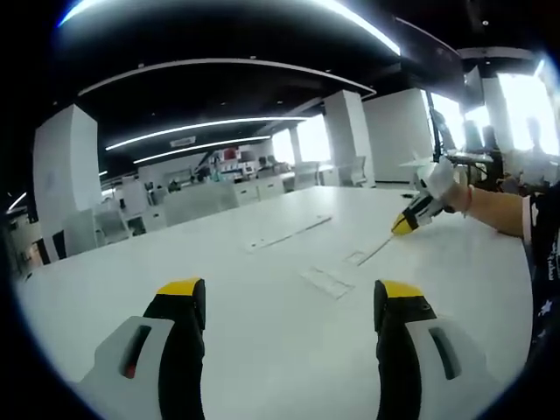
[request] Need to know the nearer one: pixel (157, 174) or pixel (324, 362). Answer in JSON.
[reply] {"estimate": "pixel (324, 362)"}
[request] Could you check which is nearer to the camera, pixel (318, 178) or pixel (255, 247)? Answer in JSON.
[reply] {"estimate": "pixel (255, 247)"}
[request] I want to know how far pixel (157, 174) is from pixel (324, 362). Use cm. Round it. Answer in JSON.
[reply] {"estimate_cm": 623}
